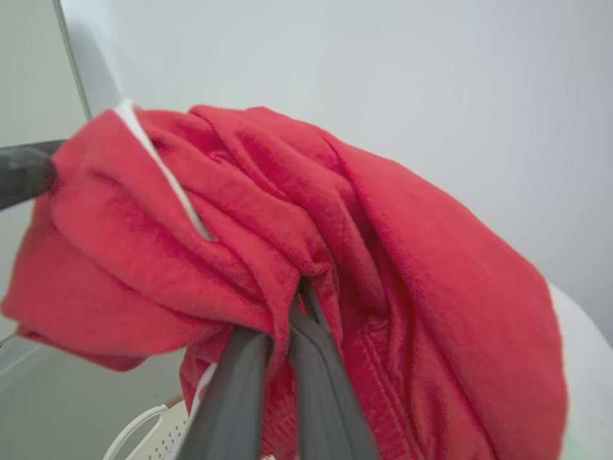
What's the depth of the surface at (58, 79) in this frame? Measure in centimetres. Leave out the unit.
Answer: 66.7
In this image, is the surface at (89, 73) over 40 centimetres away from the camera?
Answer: yep
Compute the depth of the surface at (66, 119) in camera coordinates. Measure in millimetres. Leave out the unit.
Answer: 689
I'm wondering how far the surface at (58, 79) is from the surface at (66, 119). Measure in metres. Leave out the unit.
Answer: 0.085
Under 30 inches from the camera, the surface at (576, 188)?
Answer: yep
